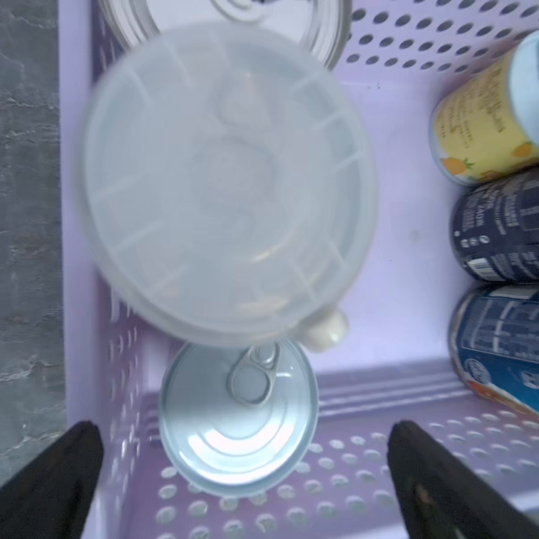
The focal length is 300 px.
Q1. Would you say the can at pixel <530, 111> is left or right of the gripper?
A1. right

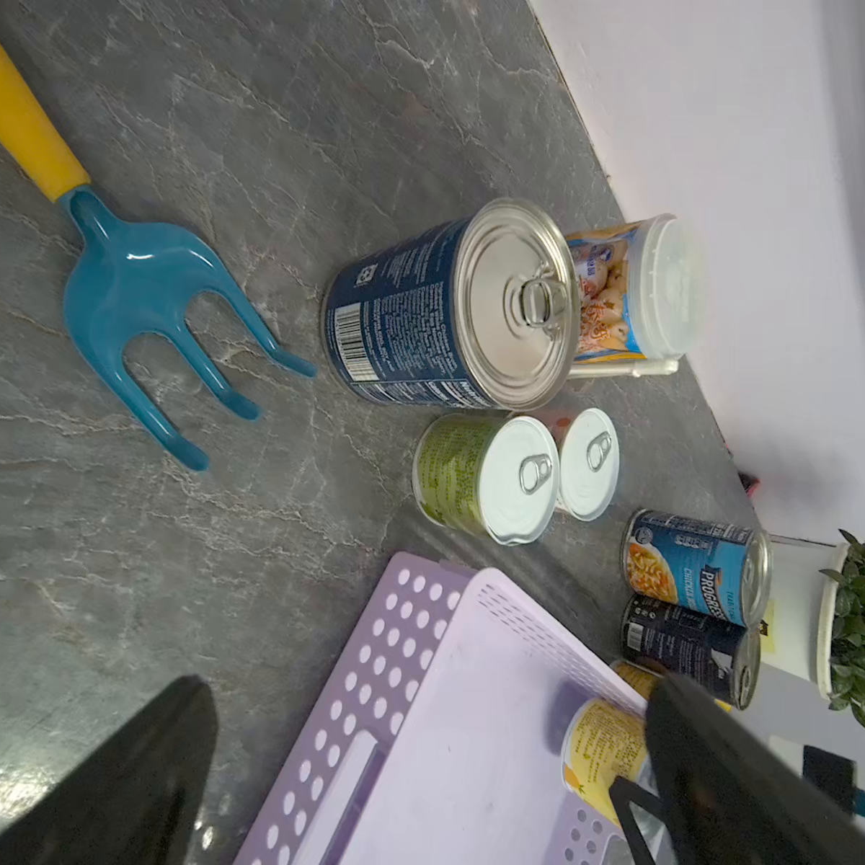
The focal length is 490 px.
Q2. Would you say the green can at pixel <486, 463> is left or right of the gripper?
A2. right

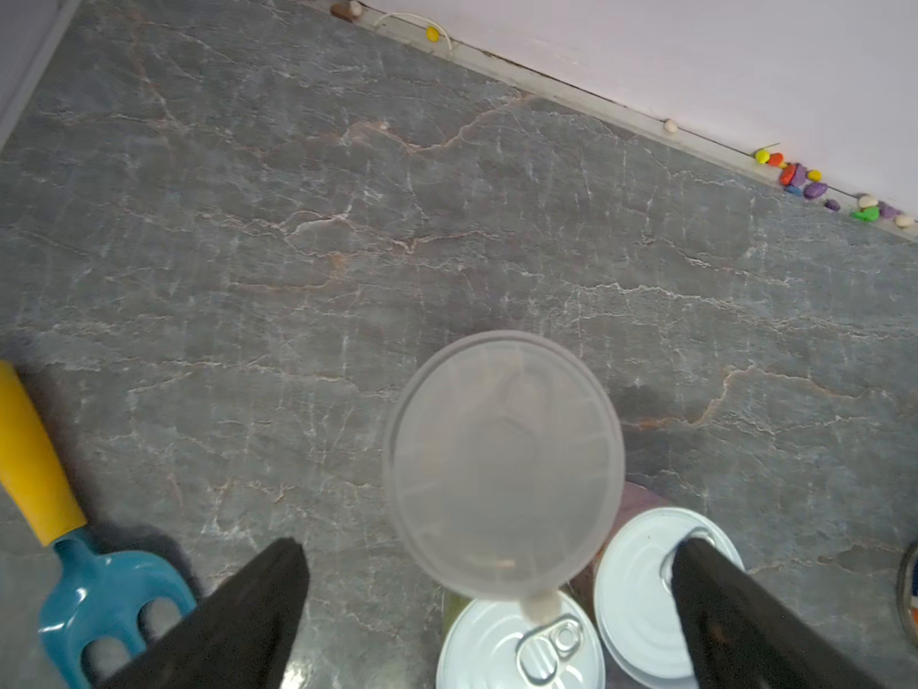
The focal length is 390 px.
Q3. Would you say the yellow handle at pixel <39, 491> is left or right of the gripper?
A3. left

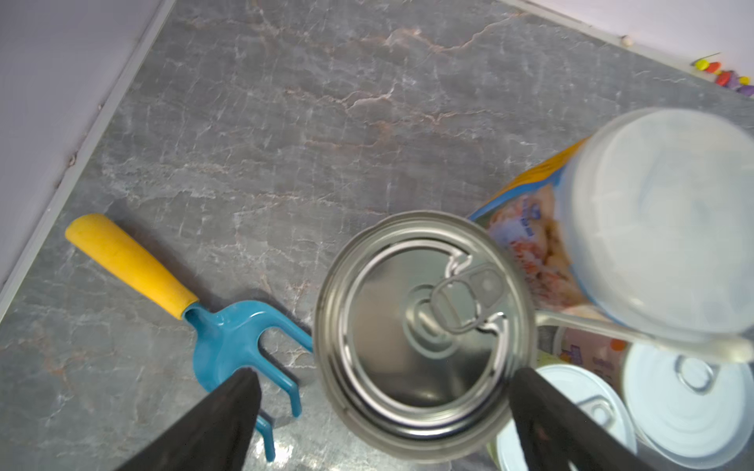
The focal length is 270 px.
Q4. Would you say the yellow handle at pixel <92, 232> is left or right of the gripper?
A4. left

